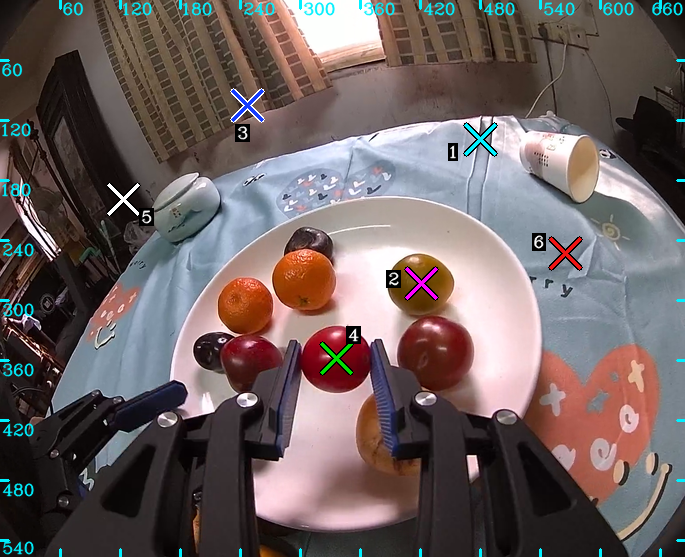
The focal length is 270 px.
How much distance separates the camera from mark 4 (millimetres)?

111 millimetres.

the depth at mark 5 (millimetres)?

1128 millimetres.

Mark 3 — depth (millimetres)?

718 millimetres.

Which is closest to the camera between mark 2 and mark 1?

Mark 2.

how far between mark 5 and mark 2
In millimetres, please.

1671 millimetres.

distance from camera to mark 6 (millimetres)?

165 millimetres.

